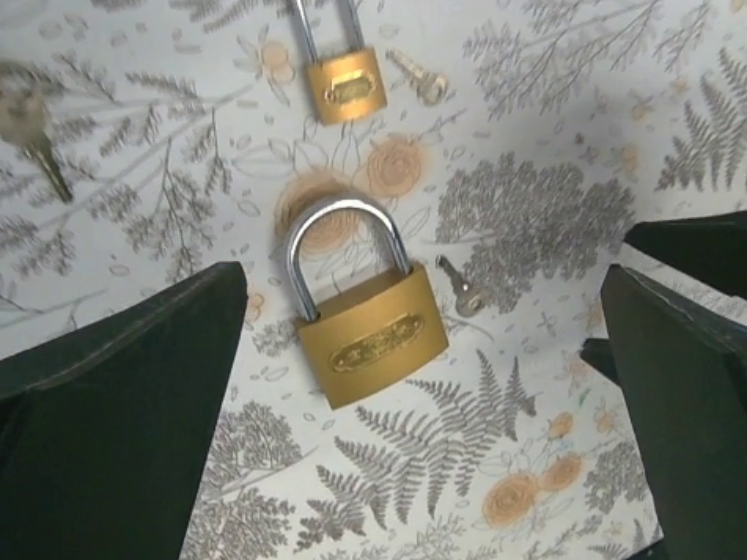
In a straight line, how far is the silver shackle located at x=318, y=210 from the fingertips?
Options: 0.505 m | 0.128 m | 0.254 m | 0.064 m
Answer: 0.128 m
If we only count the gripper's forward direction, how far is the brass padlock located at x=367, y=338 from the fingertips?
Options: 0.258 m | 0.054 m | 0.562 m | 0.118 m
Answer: 0.054 m
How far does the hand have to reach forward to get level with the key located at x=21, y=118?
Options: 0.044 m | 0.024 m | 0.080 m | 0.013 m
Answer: 0.080 m
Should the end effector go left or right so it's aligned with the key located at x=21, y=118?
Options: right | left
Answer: left
